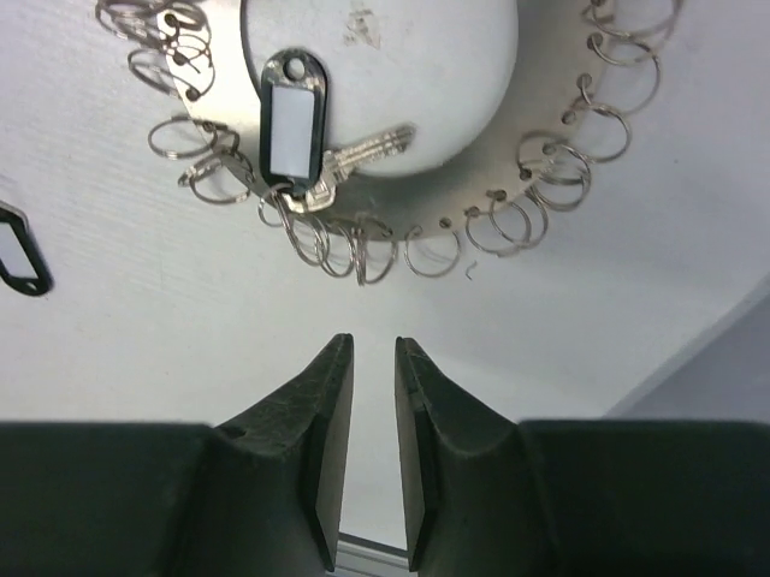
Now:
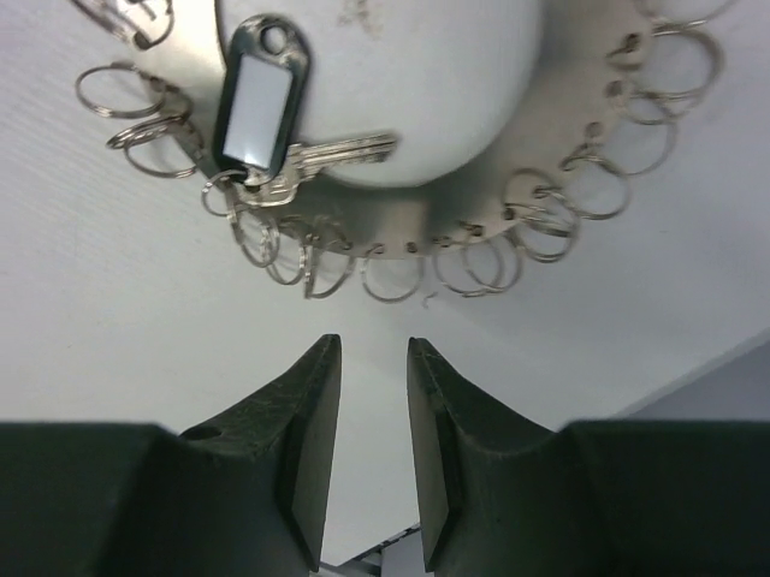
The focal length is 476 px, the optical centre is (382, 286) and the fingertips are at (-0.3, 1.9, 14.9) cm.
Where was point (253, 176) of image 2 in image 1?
[297, 186]
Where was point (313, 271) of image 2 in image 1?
[362, 261]
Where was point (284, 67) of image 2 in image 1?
[307, 89]
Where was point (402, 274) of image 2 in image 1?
[441, 249]
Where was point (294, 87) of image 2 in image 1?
[318, 103]
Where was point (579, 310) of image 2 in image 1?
[611, 252]
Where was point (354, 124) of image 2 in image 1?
[374, 124]
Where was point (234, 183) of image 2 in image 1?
[282, 195]
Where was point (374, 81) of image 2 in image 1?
[384, 83]
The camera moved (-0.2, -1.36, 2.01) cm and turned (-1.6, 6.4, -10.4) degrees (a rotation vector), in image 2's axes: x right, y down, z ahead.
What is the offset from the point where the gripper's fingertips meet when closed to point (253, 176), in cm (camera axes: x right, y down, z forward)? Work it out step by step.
In image 1: (297, 186)
Lens distortion: small
Corrected for the turn = (297, 186) rotated by (1.6, -6.4, 10.4) degrees = (262, 150)
Disparity in y = 150 - 176 = -26 px
Pixels from centre = 150 - 286 = -136 px
Depth = (focal length * move down - pixels from centre * move ahead) / disparity = (476 * (-1.36) - (-136) * 2.01) / (-26) = (-647.36 - (-273.36)) / (-26) = -374 / (-26) = 14.4 cm
Right of the camera = (x - centre x) * depth / focal length = (253 - 382) * 14.4 / 476 = -3.9 cm
Down from the camera = (y - centre y) * depth / focal length = (176 - 286) * 14.4 / 476 = -3.3 cm
Offset = (right, down, depth) - fingertips = (-3.9, -3.3, 14.4) - (-0.3, 1.9, 14.9) = (-3.6, -5.2, -0.5) cm
Between the fingers? no
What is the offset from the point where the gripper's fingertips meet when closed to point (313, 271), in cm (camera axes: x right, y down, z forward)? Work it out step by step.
In image 1: (362, 261)
Lens distortion: small
Corrected for the turn = (362, 261) rotated by (1.6, -6.4, 10.4) degrees = (315, 239)
Disparity in y = 239 - 271 = -32 px
Pixels from centre = 239 - 286 = -47 px
Depth = (focal length * move down - pixels from centre * move ahead) / disparity = (476 * (-1.36) - (-47) * 2.01) / (-32) = (-647.36 - (-94.47)) / (-32) = -552.89 / (-32) = 17.3 cm
Right of the camera = (x - centre x) * depth / focal length = (313 - 382) * 17.3 / 476 = -2.5 cm
Down from the camera = (y - centre y) * depth / focal length = (271 - 286) * 17.3 / 476 = -0.5 cm
Offset = (right, down, depth) - fingertips = (-2.5, -0.5, 17.3) - (-0.3, 1.9, 14.9) = (-2.2, -2.4, 2.4) cm
Between the fingers? no
